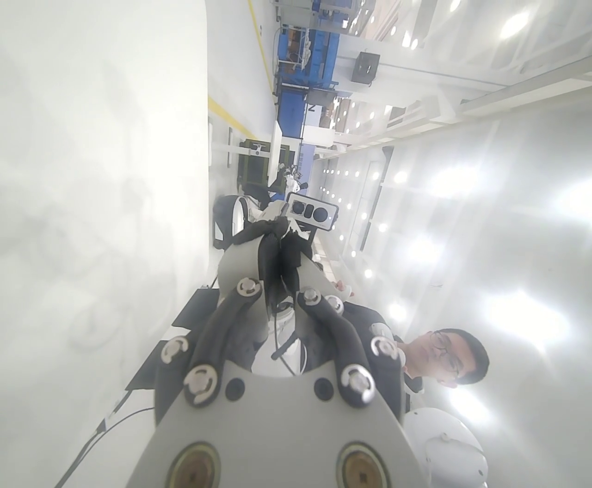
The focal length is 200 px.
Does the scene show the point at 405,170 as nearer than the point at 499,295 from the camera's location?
No

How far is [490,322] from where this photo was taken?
10.085ft

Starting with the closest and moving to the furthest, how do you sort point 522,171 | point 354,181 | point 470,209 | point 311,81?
1. point 522,171
2. point 470,209
3. point 311,81
4. point 354,181

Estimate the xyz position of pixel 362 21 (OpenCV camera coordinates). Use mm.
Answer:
(1514, -4297, 3998)

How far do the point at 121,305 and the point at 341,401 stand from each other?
0.321 metres

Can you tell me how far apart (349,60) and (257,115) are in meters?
2.328

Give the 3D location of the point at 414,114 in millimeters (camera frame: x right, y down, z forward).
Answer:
(2773, -2737, 4404)

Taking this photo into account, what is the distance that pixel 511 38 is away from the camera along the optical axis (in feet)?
10.726

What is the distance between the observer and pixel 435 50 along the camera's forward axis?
407.9 centimetres

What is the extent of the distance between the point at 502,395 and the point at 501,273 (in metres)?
1.687

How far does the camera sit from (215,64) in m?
2.009

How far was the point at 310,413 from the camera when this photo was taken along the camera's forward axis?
2.10 inches

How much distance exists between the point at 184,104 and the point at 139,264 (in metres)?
0.281

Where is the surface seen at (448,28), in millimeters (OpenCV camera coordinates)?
(3100, -4057, 3903)

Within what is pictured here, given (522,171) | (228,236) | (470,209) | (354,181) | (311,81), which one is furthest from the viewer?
(354,181)

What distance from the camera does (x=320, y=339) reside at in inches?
3.15

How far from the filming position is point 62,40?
0.167m

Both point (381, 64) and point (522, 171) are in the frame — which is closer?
point (522, 171)

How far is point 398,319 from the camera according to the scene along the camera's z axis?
4514 mm

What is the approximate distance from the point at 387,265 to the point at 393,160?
263.5 cm

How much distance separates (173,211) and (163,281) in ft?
0.414

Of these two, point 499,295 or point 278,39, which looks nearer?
point 499,295

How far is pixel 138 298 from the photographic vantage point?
305mm
